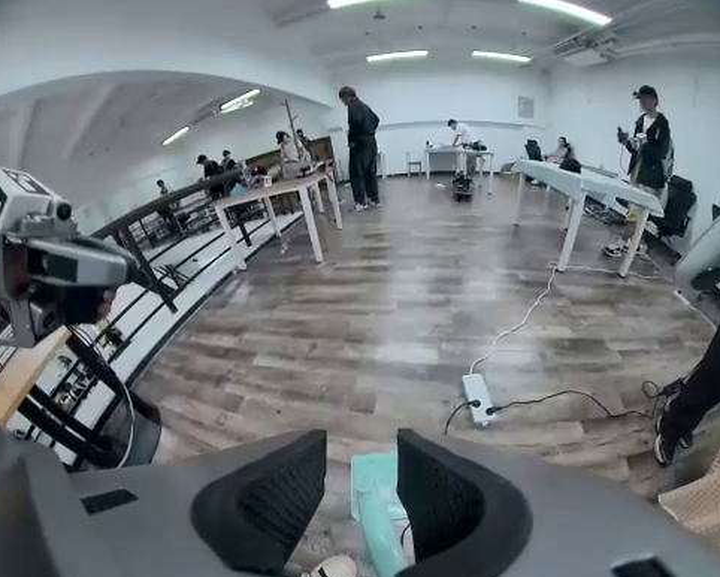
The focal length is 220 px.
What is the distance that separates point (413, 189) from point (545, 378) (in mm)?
4505

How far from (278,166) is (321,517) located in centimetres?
260.6

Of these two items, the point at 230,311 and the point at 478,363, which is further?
the point at 230,311

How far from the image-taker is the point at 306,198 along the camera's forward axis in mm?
1883

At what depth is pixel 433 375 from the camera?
978 millimetres

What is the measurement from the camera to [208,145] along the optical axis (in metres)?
5.702

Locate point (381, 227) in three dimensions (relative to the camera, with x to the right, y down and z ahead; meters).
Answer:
(0.260, -0.739, 2.735)

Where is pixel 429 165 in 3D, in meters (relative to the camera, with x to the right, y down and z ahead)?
(1.911, -3.490, 5.919)

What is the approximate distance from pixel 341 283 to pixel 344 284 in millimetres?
41

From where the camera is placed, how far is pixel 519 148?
205.25 inches

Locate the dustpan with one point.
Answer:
[377,505]

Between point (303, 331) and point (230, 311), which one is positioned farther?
point (230, 311)

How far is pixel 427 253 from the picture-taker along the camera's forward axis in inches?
79.35

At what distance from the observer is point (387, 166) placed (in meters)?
6.209

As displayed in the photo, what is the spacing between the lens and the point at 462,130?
4427mm

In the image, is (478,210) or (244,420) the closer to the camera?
(244,420)

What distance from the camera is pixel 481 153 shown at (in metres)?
3.475

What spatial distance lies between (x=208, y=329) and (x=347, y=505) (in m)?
1.556
